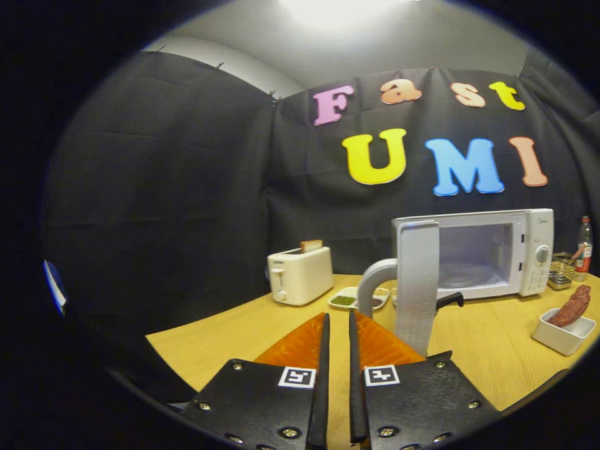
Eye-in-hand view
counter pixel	<484, 350>
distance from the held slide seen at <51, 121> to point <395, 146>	no held slide visible
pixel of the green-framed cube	not in the image
